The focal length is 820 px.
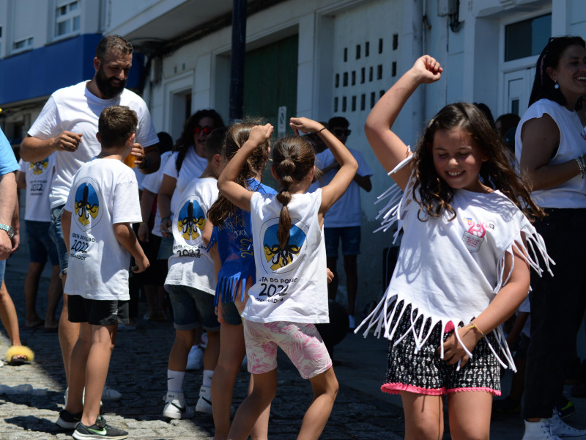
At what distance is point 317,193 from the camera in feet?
11.7

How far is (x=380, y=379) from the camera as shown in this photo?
5849 millimetres

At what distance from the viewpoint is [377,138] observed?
2956 mm

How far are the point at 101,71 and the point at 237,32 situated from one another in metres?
2.14

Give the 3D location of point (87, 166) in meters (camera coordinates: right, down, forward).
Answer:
(-1.08, -0.28, 4.29)

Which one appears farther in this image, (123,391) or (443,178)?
(123,391)

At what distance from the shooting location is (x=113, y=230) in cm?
421

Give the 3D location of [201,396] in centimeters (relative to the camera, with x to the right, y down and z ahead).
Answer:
(-53, 102, 470)

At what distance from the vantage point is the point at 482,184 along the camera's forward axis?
2.94 meters

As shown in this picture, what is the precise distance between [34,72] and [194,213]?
15525 millimetres

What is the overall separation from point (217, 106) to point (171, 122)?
2.02 m

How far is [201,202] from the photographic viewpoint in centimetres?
466

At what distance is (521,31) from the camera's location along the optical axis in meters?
7.77

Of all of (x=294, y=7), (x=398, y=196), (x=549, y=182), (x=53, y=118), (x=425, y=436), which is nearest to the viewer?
(x=425, y=436)

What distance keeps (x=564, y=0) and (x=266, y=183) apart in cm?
359

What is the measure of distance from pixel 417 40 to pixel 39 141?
497cm

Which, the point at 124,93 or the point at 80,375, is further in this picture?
the point at 124,93

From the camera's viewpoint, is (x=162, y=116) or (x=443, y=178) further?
(x=162, y=116)

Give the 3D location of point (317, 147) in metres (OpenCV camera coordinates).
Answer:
(0.24, -0.70, 7.92)

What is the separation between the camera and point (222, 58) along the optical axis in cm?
1356

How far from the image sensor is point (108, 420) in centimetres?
452

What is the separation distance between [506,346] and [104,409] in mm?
2756

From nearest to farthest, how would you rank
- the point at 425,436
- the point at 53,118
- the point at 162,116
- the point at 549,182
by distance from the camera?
the point at 425,436 < the point at 549,182 < the point at 53,118 < the point at 162,116
